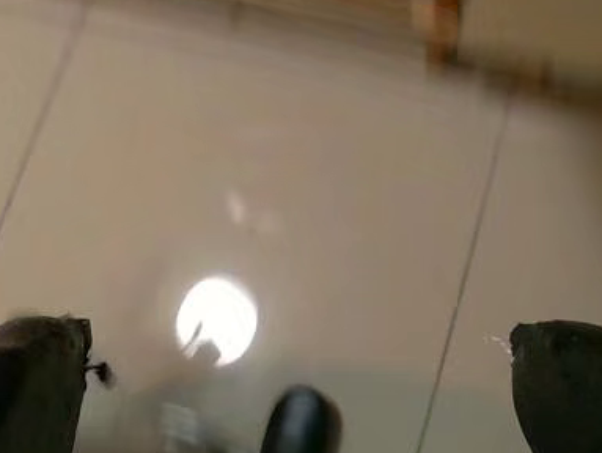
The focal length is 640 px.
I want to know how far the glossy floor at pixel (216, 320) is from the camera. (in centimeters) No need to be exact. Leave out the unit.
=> 69
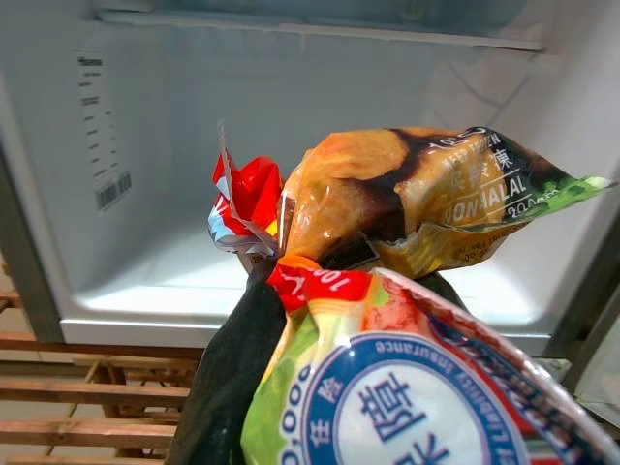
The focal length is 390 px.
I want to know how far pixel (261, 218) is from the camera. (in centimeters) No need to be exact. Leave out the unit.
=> 9
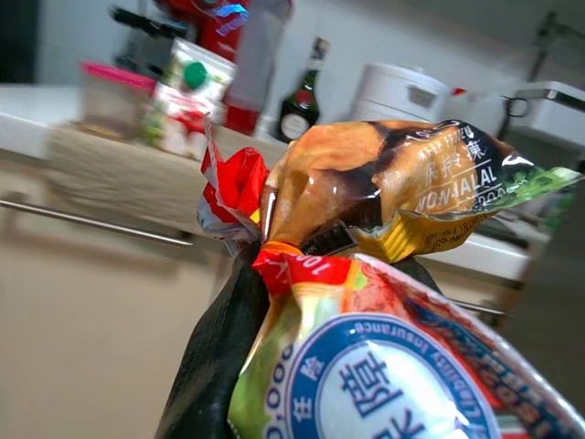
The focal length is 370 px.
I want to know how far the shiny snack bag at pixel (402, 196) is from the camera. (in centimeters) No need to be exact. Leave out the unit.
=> 7
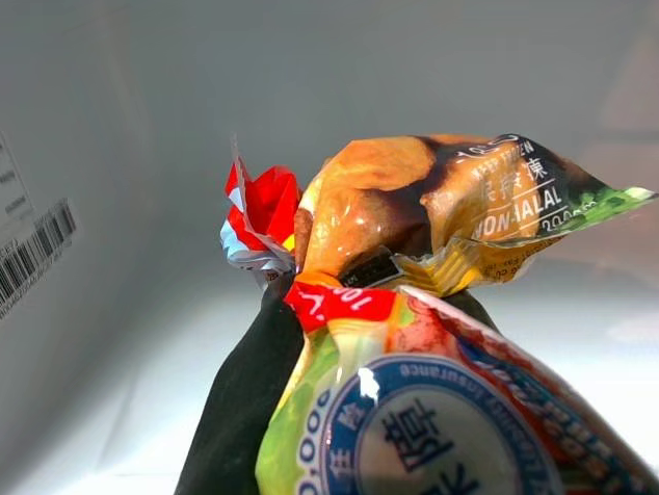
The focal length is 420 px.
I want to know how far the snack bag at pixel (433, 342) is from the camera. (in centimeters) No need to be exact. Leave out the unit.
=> 6
